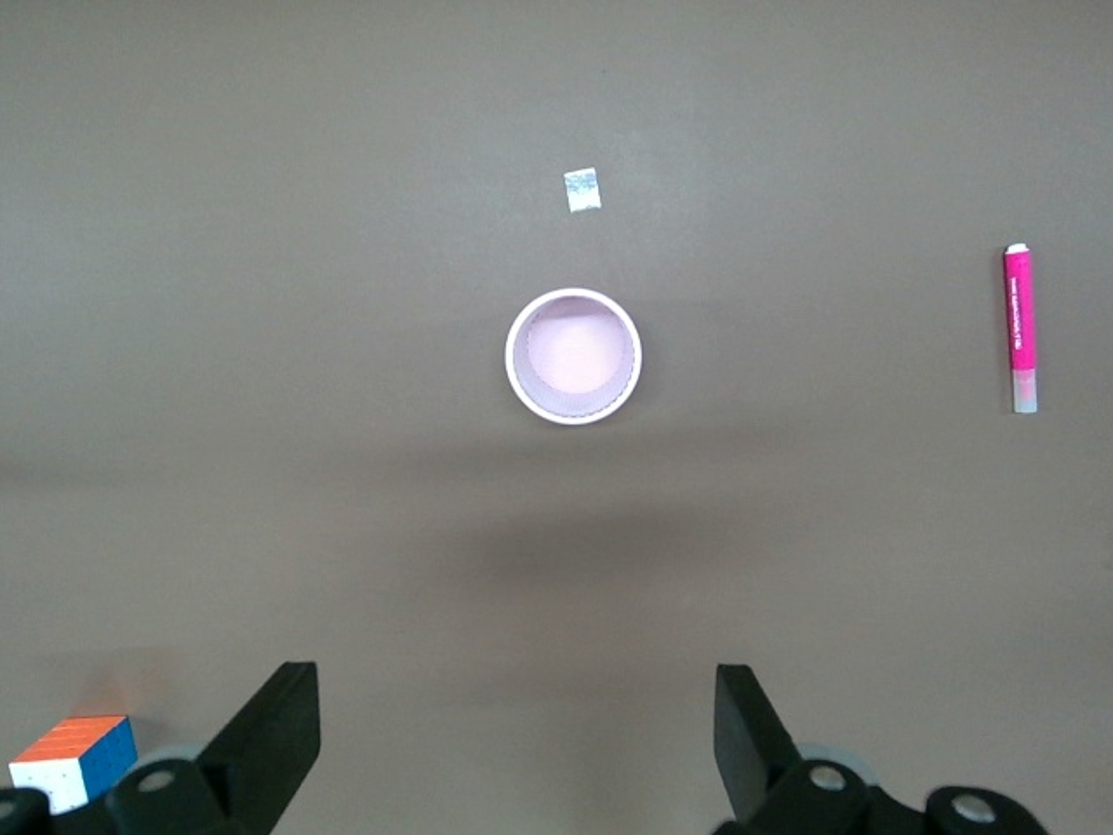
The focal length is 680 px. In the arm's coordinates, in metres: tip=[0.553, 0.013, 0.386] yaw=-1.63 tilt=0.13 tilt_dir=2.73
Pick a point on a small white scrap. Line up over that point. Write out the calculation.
Small white scrap: pixel (581, 183)
Spot straight below the gripper: (566, 423)
Error right in the image ≈ 0.011 m
Error up in the image ≈ 0.168 m
Image right, in the arm's axes = (cos(yaw), sin(yaw)) = (cos(-1.63), sin(-1.63)) = (-0.059, -0.998)
Image up, in the arm's axes = (-sin(yaw), cos(yaw)) = (0.998, -0.059)
Move = error right * image right + error up * image up = 0.011 * (-0.059, -0.998) + 0.168 * (0.998, -0.059) = (0.167, -0.021) m
New position = tip + move = (0.553, 0.013) + (0.167, -0.021) = (0.720, -0.008) m
Distance to move = sqrt(0.167^2 + (-0.021)^2) = 0.168 m
Lined up already (within 0.02 m)? 0.168 >= 0.02, so no
